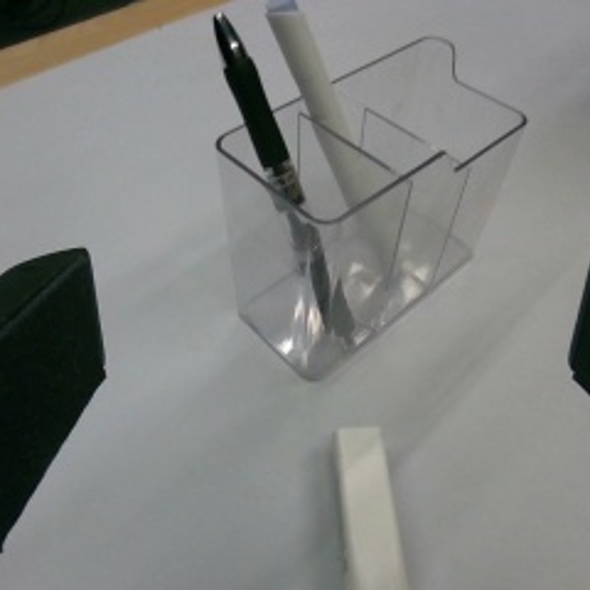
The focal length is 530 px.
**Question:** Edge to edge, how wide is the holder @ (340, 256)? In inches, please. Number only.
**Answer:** 5.5

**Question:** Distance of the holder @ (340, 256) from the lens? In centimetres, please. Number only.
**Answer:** 18.2

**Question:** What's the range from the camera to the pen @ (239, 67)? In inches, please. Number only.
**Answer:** 7.2

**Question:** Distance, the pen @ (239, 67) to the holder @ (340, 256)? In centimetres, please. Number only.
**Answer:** 7.4

